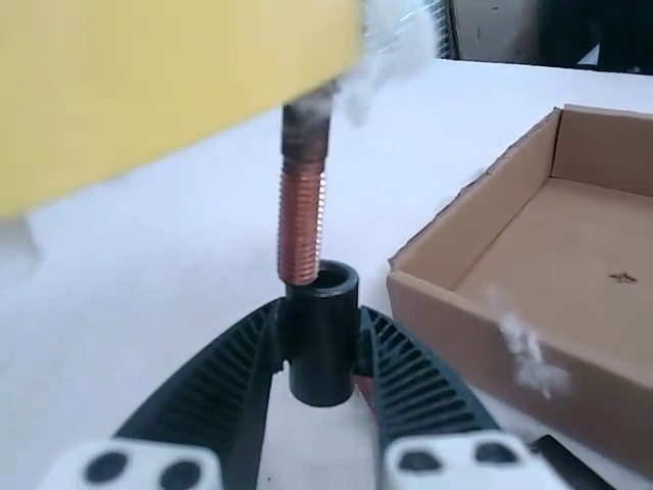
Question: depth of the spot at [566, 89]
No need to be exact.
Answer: 35 cm

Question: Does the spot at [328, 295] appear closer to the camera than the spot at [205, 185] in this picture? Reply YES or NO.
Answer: YES

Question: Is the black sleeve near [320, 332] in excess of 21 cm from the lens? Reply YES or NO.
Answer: NO

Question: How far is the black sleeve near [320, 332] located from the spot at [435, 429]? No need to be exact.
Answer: 4 cm

